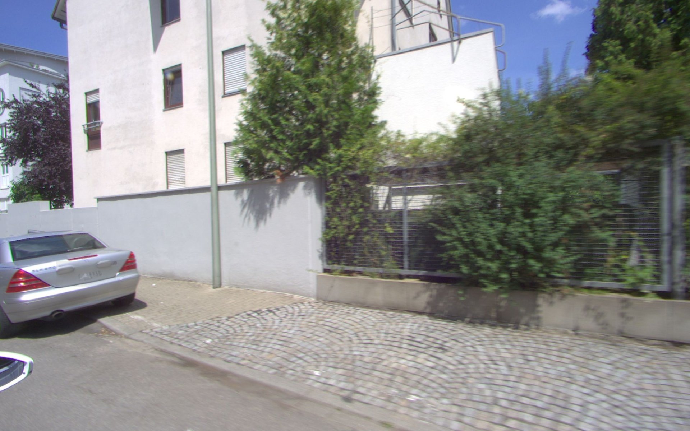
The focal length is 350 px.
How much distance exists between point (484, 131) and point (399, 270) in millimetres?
2294

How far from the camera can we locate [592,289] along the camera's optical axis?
4.25 metres

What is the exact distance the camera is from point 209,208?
7.30m

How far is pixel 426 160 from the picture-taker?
17.0 ft

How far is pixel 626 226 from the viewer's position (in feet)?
13.2

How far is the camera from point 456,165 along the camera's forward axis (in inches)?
185

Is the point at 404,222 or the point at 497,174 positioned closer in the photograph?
the point at 497,174

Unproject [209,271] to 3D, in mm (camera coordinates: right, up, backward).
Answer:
(-2842, -998, -7367)

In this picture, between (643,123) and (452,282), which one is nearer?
(643,123)

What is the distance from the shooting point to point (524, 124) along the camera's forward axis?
13.5 feet

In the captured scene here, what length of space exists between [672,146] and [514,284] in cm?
211

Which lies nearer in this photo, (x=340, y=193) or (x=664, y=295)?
(x=664, y=295)

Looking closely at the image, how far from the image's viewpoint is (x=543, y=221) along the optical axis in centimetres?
386

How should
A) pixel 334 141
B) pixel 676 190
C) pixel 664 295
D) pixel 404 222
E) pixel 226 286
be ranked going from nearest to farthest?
pixel 676 190
pixel 664 295
pixel 404 222
pixel 334 141
pixel 226 286

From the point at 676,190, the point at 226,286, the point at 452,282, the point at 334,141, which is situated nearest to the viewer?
the point at 676,190

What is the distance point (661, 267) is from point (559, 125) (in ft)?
6.09

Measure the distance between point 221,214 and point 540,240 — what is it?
223 inches

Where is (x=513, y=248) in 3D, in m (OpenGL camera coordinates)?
(1.97, -0.30, -4.14)

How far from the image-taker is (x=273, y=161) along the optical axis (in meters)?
6.24

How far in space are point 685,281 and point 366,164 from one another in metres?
3.93

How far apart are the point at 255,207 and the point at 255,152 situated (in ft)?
3.20

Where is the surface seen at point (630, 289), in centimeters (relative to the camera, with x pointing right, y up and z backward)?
(311, -71, -386)

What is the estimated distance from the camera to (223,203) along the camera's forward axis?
7066 mm
